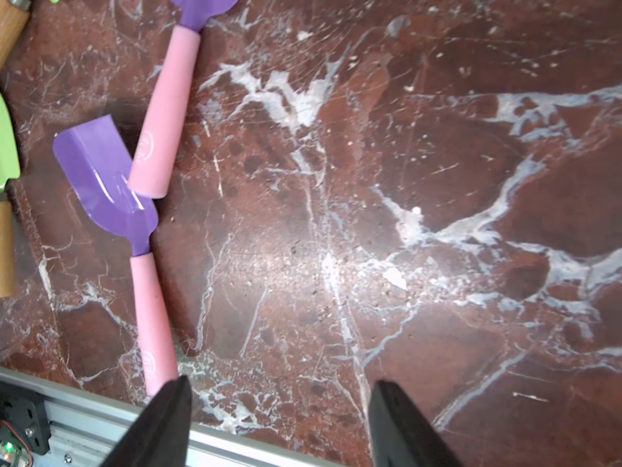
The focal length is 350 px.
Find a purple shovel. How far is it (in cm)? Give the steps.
Pixel: (92, 153)
Edge pixels: (82, 123), (176, 365)
Apparent size = sqrt((176 - 82)**2 + (365 - 123)**2) = 260 px
Physical size ~ 18.6 cm
Distance = focal length * physical size / apparent size = 350 * 18.6 / 260 = 25.0 cm
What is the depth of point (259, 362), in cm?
27.6
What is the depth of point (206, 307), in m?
0.281
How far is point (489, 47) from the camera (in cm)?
18.1
